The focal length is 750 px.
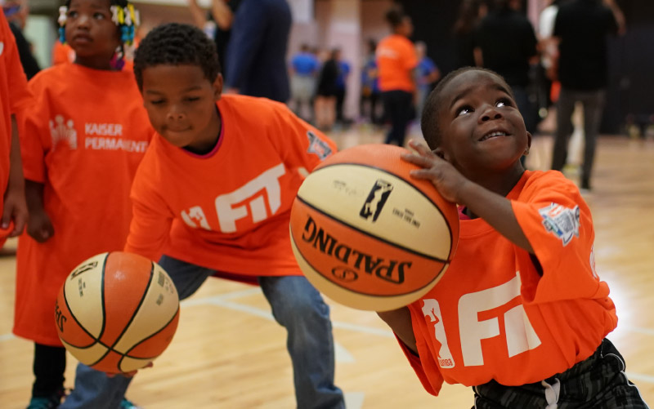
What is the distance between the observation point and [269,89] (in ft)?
14.4

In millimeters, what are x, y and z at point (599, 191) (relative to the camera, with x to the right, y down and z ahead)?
(2882, -138, 7902)

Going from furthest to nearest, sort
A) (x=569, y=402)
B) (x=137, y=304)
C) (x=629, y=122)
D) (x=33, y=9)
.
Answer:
(x=629, y=122), (x=33, y=9), (x=137, y=304), (x=569, y=402)

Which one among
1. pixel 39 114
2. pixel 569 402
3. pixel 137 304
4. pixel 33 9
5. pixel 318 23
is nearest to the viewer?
pixel 569 402

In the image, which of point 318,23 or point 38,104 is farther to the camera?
point 318,23

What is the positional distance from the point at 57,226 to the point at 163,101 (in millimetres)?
665

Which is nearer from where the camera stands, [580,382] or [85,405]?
[580,382]

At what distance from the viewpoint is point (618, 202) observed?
23.6 feet

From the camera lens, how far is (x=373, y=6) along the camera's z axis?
23.3 metres

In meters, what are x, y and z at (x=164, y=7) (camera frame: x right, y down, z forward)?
(-3.76, -4.57, 17.34)

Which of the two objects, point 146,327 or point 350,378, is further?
point 350,378

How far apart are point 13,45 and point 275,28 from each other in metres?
2.22

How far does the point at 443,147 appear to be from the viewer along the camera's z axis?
167cm

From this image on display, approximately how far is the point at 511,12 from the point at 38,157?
459 centimetres

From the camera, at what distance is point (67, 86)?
2.57 m

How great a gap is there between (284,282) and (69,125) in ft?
3.02

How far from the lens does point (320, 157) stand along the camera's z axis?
241 centimetres

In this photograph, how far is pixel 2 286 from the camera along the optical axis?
4.36 m

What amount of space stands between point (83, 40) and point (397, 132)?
6.10 m

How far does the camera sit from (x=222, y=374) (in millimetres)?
2934

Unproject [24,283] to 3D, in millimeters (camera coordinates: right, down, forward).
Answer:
(-1033, 271, 2551)

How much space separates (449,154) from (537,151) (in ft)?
38.3

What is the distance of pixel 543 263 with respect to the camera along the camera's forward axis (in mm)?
1397
